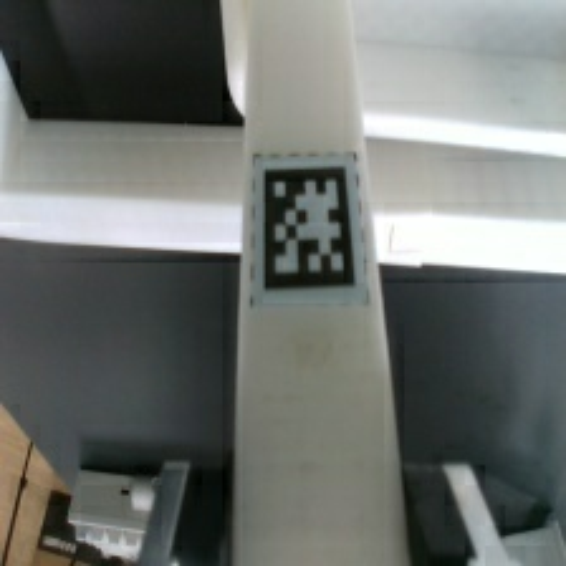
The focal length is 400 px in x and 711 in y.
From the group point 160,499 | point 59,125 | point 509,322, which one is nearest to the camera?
point 160,499

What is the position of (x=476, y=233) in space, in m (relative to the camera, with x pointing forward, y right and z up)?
(0.177, 0.084, 0.011)

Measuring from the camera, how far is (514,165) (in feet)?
0.591

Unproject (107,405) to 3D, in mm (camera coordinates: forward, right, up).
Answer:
(371, -166, -66)

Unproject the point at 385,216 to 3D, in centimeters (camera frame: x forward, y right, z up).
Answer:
(17.8, 4.4, 1.6)

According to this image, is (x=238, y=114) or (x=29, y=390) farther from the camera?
(x=29, y=390)

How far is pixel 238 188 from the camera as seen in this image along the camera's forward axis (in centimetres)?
18.7

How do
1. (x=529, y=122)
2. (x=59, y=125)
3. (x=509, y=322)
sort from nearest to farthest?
(x=529, y=122) → (x=59, y=125) → (x=509, y=322)

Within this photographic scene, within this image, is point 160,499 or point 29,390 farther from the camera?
point 29,390

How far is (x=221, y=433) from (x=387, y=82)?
27.1 centimetres

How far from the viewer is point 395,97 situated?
0.159 meters

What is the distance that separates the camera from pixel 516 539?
394 mm

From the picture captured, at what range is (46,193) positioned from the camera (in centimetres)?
19.4

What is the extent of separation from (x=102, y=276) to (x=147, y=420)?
0.128 meters

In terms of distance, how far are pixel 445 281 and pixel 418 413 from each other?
99mm

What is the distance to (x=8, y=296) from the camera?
0.300m

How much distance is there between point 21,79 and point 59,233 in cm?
4.7

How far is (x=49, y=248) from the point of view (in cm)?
26.8

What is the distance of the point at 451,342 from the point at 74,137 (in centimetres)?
24.1

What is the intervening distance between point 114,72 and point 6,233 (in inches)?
3.05

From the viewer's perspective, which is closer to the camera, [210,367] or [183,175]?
[183,175]

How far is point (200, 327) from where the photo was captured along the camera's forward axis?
0.296 meters

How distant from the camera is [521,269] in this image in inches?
7.27
